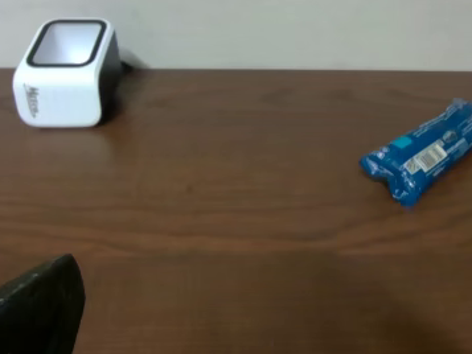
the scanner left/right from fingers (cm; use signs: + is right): -22.9
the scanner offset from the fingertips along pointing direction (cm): 34.2
